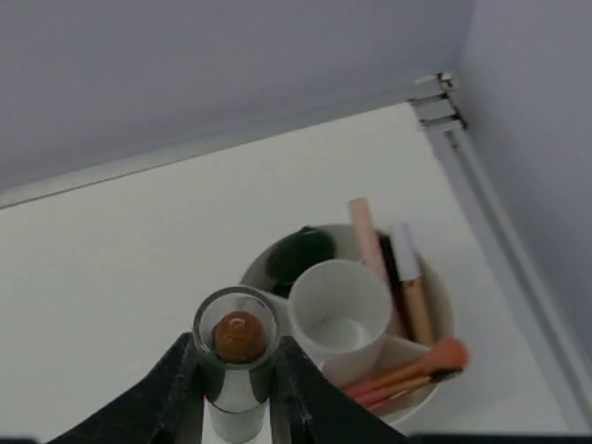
Work out how far the pink stick located at x=366, y=234 is from the round white cup located at x=341, y=310. Report lengths in cm. No need to be exact. Format: JSON
=> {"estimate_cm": 5}
Quick check: how far is the point at x=18, y=127 from the pale stick located at x=403, y=263 in cm? No need to be exact. Format: JSON
=> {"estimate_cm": 38}
Check: the white divided bowl located at x=435, y=284 nearer than 70 centimeters to camera? Format: JSON
=> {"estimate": true}
Tell me how far it is between the white divided bowl located at x=435, y=284 and the point at x=348, y=146. Report lengths in cm. No need to be exact. Format: JSON
=> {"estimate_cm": 22}
Depth to the round white cup located at x=341, y=310, please. Report lengths in cm. No need to be exact. Format: JSON
=> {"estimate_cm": 37}
From the dark green disc located at x=296, y=255, how far is the point at x=501, y=214 in cm? No need to be exact. Format: JSON
=> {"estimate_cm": 23}
I want the one farther from the camera, the pink stick located at x=366, y=234 or the point at x=205, y=46. Format: JSON
=> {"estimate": "point at x=205, y=46"}
depth from camera for the dark green disc located at x=296, y=255
Report lengths in cm. No need to be exact. Format: JSON
=> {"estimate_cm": 41}
